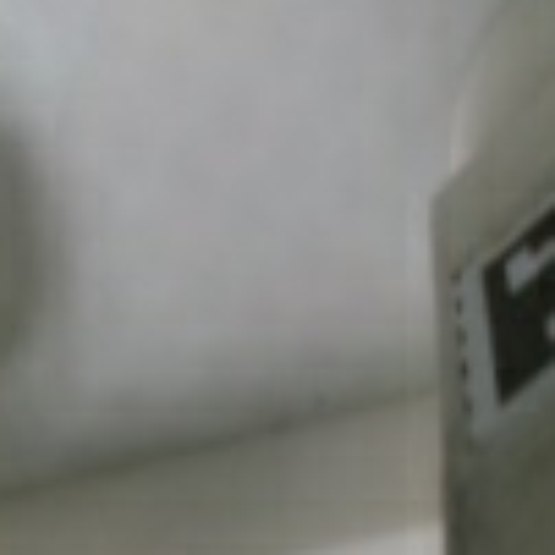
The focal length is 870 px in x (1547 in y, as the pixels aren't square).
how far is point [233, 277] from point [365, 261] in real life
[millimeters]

Approx. 22 mm

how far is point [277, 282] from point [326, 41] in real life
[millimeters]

Approx. 24 mm

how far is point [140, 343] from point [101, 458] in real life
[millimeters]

Approx. 15 mm

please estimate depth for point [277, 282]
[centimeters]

Approx. 14.7 cm

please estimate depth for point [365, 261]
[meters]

Approx. 0.145 m

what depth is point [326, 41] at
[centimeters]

Approx. 13.8 cm

